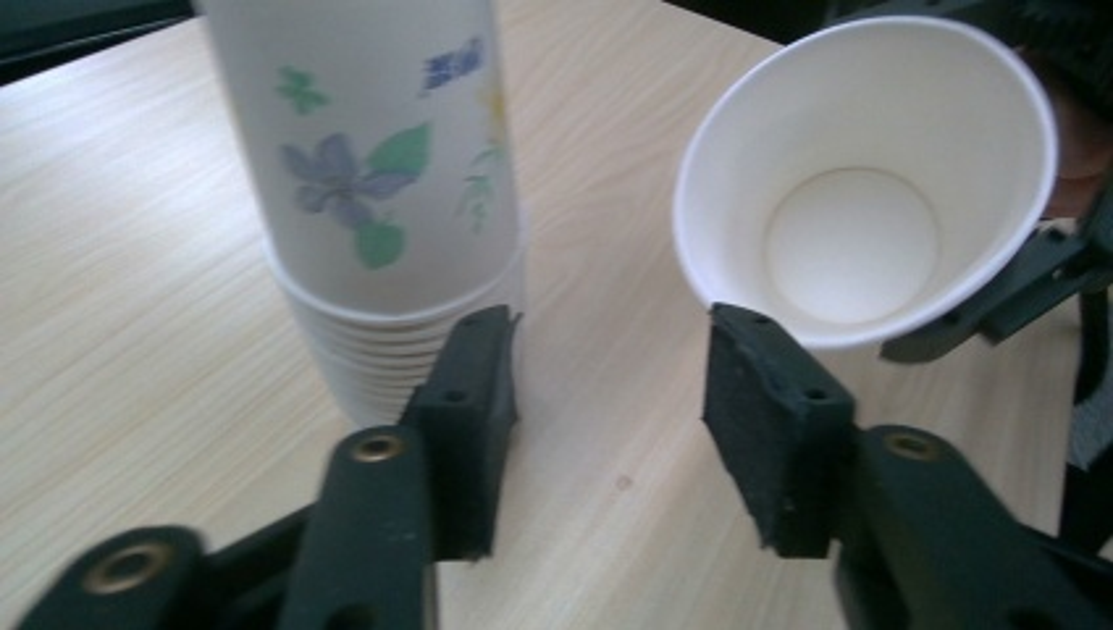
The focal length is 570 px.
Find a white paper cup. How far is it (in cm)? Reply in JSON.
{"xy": [864, 187], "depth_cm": 14.1}
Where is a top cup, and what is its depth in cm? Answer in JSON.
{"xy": [366, 82], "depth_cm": 10.1}
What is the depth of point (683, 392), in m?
0.25
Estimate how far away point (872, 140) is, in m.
0.14
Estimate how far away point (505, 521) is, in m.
0.21
